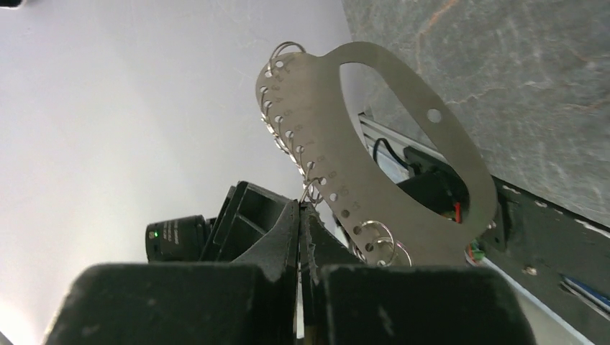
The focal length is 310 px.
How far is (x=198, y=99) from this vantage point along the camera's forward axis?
0.61m

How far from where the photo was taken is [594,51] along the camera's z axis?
174mm

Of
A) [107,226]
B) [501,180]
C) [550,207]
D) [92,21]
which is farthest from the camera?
[107,226]

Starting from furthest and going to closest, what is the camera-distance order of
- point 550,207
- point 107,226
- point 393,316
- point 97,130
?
point 107,226, point 97,130, point 550,207, point 393,316

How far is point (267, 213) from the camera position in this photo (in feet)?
0.70

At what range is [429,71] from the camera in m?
0.34

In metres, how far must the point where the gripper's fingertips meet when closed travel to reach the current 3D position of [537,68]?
0.20

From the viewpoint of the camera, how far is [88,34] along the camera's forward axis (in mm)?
540

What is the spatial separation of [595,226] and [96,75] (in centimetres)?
71.2

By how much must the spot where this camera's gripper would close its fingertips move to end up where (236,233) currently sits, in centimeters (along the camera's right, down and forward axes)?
(-4.6, 2.6, 7.3)

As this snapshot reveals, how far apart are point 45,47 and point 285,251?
67.5 cm

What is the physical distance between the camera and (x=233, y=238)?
222 mm

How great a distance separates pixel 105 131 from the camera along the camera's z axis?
23.50 inches

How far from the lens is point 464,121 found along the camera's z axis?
12.40 inches

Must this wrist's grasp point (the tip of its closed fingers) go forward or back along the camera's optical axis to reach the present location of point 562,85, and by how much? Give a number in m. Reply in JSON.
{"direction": "forward", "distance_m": 0.049}

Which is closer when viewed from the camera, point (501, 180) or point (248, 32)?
point (501, 180)

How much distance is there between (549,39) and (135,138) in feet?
2.10

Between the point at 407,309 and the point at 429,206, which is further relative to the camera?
the point at 429,206

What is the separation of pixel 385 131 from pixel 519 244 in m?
0.30

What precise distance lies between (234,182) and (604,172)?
0.59 metres

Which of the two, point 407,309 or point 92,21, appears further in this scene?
point 92,21

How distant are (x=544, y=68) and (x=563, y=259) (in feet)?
0.51

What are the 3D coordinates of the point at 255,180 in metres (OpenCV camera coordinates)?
(-0.106, 0.016, 0.683)

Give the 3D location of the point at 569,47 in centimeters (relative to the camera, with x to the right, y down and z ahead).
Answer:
(16.0, -7.6, 18.5)

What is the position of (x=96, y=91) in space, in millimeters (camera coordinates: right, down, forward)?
(-384, -152, 572)

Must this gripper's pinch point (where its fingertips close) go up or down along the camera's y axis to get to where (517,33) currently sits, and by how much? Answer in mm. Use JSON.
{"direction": "up", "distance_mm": 115}

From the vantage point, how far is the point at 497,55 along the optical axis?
0.24 metres
